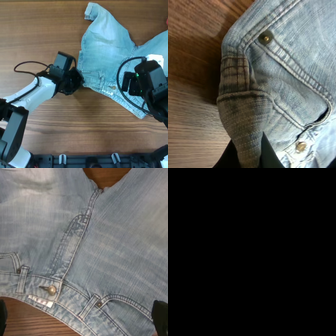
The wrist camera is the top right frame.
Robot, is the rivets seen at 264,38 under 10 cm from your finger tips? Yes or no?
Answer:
Yes.
